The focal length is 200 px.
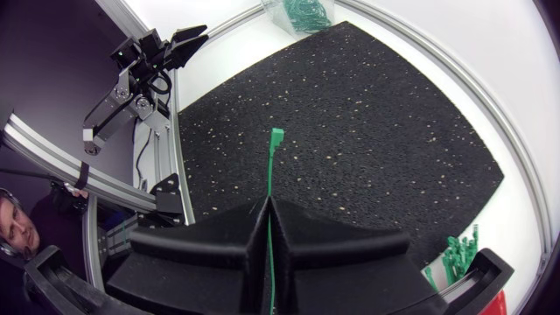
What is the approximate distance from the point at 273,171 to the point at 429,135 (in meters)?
0.30

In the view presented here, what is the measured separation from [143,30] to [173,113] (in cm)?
42.1

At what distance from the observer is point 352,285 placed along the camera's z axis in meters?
0.03

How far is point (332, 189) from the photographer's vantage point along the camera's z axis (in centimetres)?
30.7

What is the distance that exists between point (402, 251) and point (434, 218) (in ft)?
1.01

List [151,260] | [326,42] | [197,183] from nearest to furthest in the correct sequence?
1. [151,260]
2. [197,183]
3. [326,42]

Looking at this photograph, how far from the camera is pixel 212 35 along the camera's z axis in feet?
2.34

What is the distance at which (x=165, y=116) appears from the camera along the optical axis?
1.647ft

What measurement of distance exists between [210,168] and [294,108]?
0.710ft

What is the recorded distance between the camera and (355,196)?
28.9 cm

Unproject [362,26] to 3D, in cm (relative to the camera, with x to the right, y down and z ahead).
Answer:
(27.7, -36.9, 47.9)

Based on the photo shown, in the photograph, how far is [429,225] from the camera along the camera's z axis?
0.22 meters

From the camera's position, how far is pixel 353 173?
1.005 ft

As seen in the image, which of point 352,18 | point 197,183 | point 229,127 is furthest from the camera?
point 352,18

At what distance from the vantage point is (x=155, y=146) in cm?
48.1

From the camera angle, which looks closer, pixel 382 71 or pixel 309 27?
pixel 382 71

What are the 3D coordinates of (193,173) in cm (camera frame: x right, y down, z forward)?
(-17.4, 5.8, 41.9)

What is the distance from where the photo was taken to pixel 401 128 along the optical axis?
30.7cm

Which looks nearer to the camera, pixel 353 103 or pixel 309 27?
pixel 353 103

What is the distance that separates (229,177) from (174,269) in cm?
35.7

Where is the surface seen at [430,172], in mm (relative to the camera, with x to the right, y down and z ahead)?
(266, 42, 255)

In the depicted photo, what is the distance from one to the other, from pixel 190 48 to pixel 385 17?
1.782 ft

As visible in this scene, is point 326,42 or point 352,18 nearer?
point 326,42
